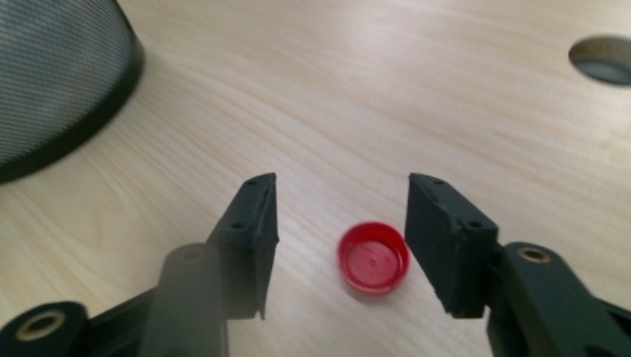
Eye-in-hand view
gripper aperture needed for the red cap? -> 3.2 cm
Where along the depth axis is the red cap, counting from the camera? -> 15.2 cm
